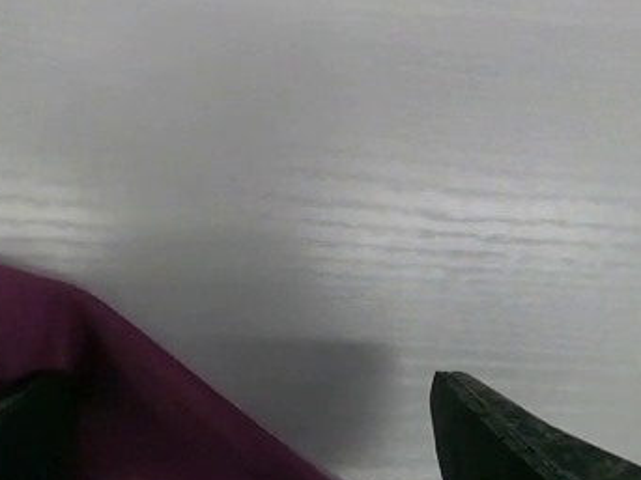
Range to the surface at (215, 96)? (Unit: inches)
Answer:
5.8 inches.
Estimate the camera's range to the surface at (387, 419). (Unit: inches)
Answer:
6.3 inches.
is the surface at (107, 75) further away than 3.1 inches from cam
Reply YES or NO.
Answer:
YES.
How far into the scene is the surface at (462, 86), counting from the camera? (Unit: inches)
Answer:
6.2 inches.
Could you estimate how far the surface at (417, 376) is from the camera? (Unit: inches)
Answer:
6.3 inches.
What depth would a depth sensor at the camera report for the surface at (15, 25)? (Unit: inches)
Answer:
5.4 inches.
